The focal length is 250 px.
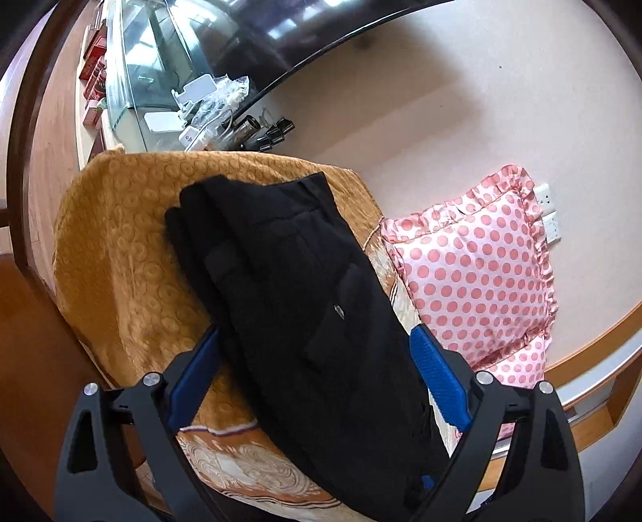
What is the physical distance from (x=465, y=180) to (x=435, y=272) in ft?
0.879

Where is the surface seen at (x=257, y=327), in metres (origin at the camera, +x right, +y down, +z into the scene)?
(-0.031, 0.031, 0.114)

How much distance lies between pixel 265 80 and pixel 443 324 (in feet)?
2.387

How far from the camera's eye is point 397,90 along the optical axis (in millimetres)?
524

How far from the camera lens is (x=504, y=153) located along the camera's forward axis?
0.474 meters

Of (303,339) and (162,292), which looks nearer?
(162,292)

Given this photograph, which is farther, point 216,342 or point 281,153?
point 281,153

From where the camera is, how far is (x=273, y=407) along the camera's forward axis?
10.6 cm

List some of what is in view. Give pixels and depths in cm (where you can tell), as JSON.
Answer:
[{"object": "glass stand", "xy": [161, 80]}, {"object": "orange-gold bedspread", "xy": [120, 241], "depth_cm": 9.1}]

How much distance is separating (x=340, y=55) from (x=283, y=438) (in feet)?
2.678

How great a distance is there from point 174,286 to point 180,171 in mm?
73

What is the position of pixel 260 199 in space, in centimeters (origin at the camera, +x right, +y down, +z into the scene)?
(-3.9, -4.1, 15.5)

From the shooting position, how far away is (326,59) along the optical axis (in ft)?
1.785

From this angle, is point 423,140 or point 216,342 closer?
point 216,342

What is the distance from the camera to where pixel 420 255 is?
51.9 cm

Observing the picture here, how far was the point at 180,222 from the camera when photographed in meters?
0.108

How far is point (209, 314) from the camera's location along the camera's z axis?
10.5cm

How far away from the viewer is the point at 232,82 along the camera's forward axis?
438mm
